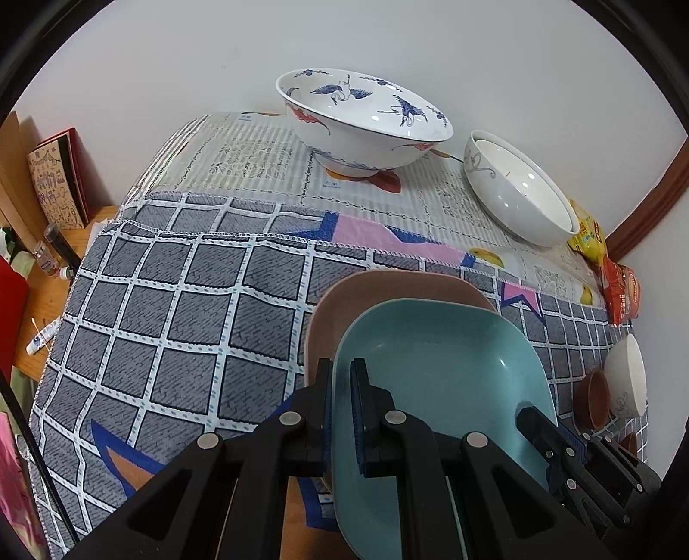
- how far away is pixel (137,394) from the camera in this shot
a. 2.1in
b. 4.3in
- b.
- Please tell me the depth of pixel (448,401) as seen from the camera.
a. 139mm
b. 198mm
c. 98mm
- a.
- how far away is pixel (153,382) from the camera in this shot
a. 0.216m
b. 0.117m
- b.
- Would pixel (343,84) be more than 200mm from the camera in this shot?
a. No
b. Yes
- b.
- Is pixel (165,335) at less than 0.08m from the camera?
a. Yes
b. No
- b.
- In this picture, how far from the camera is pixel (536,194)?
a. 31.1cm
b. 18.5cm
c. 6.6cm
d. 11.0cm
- a.
